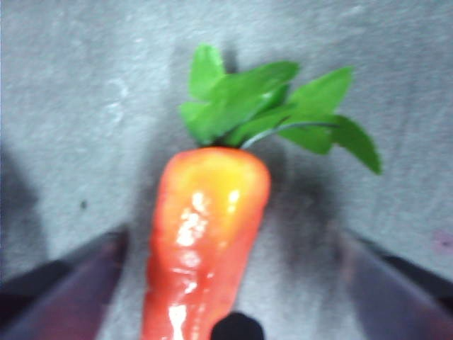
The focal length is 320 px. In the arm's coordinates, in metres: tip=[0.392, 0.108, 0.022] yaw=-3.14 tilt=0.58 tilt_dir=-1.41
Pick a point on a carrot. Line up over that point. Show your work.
Carrot: at (205, 241)
Going straight down, the gripper lands at: (231, 230)
Offset right in the image ≈ -0.006 m
Offset up in the image ≈ -0.005 m
Image right, in the arm's axes = (cos(yaw), sin(yaw)) = (cos(-3.14), sin(-3.14)) = (-1.000, -0.002)
Image up, in the arm's axes = (-sin(yaw), cos(yaw)) = (0.002, -1.000)
Move = offset right × image right + offset up × image up = -0.006 × (-1.000, -0.002) + (-0.005) × (0.002, -1.000) = (0.006, 0.005) m
New position = tip + move = (0.392, 0.108) + (0.006, 0.005) = (0.398, 0.113) m
Distance to move = √(0.006² + 0.005²) = 0.008 m
Lined up before the move (within 0.02 m)? 0.008 < 0.02, so yes
